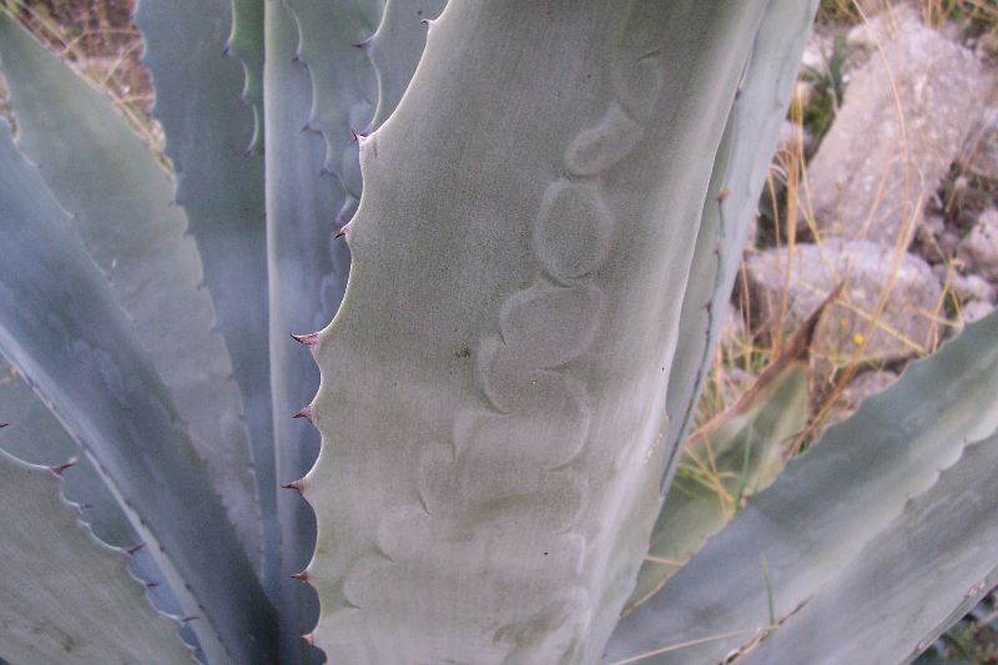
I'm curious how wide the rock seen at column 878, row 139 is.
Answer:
That'd be about 18 cm.
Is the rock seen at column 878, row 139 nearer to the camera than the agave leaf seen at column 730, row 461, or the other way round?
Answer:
I'd say the agave leaf.
